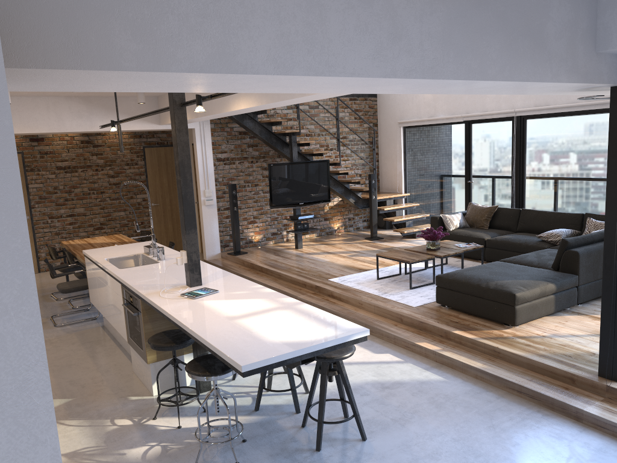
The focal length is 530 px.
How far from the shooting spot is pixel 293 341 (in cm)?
297

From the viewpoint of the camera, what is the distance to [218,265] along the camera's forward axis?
8.87 metres

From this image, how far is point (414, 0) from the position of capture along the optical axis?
2.43 metres

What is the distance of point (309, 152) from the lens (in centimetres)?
927

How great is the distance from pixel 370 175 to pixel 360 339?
6.86 meters

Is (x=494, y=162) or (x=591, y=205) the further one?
(x=494, y=162)

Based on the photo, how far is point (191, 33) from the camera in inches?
74.8

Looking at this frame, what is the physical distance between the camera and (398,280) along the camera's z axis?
686 cm

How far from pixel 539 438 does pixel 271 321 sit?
193 centimetres

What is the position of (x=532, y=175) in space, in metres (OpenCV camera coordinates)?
(3.46, -1.00, 8.24)

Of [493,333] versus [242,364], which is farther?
[493,333]

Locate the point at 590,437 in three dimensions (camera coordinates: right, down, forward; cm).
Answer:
(184, 129, 348)

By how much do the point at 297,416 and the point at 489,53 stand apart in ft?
9.08

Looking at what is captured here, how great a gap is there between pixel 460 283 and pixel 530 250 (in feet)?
6.78

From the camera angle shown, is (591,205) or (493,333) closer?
(493,333)

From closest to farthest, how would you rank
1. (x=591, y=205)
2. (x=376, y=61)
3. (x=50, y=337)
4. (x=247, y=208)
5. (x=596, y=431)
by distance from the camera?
(x=376, y=61) → (x=596, y=431) → (x=50, y=337) → (x=591, y=205) → (x=247, y=208)

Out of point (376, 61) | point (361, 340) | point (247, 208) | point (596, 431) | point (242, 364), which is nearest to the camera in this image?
point (376, 61)

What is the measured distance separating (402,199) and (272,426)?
746cm

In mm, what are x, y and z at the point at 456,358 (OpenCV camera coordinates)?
(1276, 1023, 4609)

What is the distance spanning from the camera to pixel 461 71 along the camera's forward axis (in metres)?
2.64

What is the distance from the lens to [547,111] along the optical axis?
307 inches

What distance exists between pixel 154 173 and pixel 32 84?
340 inches

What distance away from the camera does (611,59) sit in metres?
3.33
